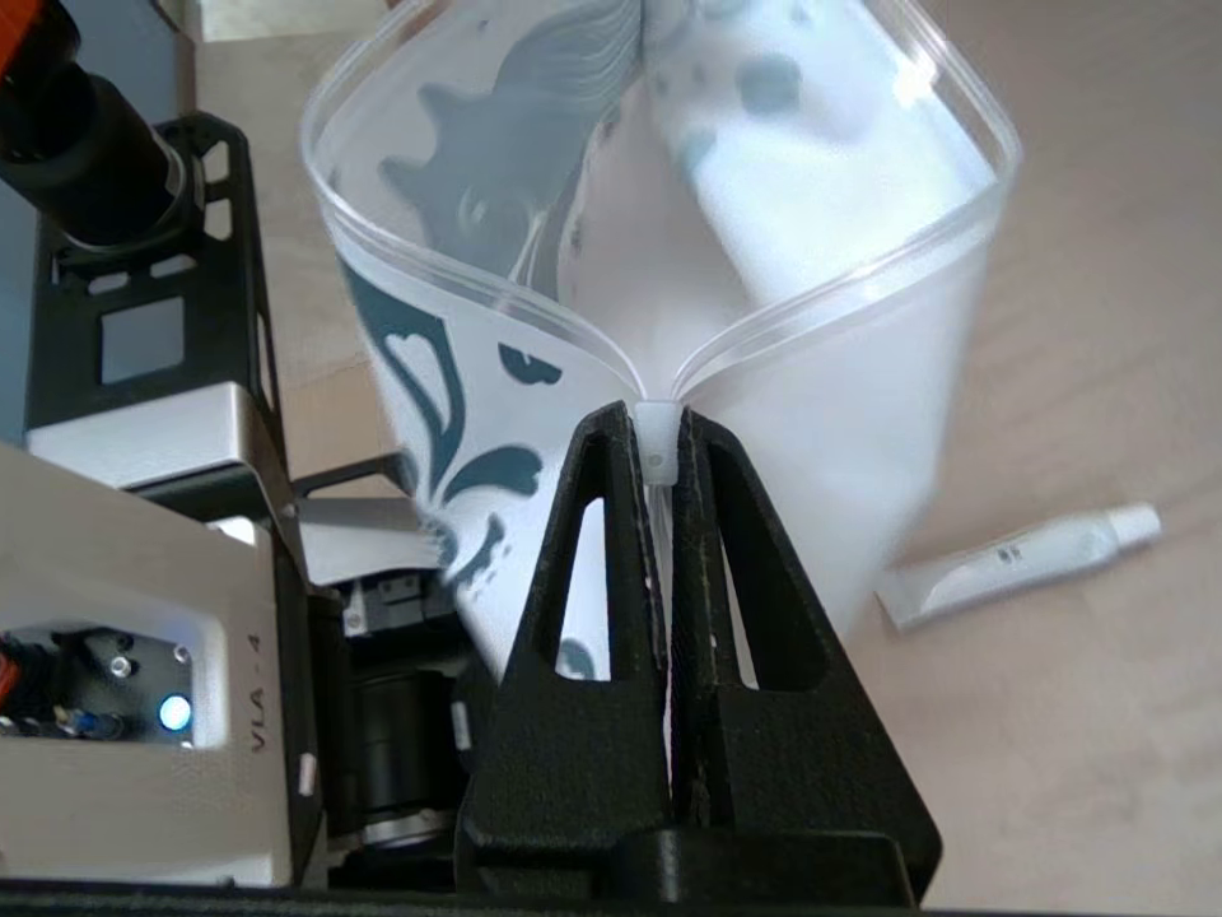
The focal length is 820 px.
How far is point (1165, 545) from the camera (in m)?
0.21
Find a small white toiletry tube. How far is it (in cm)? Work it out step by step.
Position in the image: (1018, 563)
Opposite edges: (881, 606), (1159, 518)
Size in pixels = √((1159 − 881)² + (606 − 518)²) = 292 px
Actual size ≈ 7.6 cm
Depth = focal length × actual size / size in pixels = 820 × 7.6 / 292 = 21.3 cm
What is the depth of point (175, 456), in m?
0.48
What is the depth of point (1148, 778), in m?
0.20
